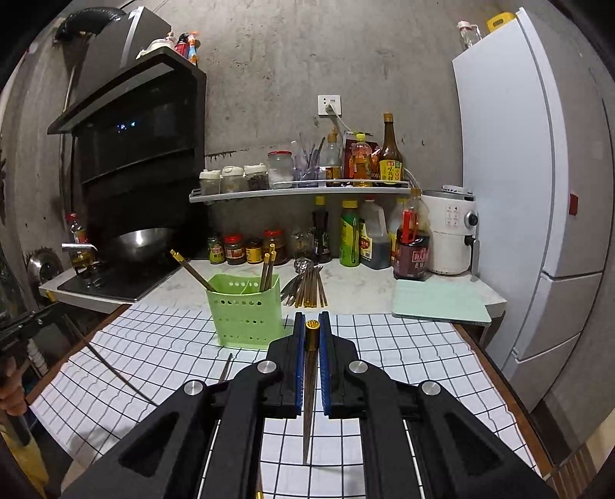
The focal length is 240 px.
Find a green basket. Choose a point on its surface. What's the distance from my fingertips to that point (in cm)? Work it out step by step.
Where the fingertips would meet: at (312, 326), depth ≈ 12.9 cm
Green basket: at (246, 316), depth ≈ 42.3 cm
Forward = object depth - fingertip depth = 42.3 - 12.9 = 29.4 cm
Right of the fingertips ≈ -12.0 cm
Down from the fingertips ≈ 6.5 cm
Distance = √(forward² + right² + down²) = √(29.4² + (-12.0)² + 6.5²) = 32.4 cm
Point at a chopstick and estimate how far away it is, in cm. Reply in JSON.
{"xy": [178, 257], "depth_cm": 34.5}
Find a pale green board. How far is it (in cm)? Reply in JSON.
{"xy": [438, 300], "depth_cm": 57.0}
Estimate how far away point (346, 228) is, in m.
0.830
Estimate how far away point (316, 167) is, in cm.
76.5
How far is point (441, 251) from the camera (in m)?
0.708
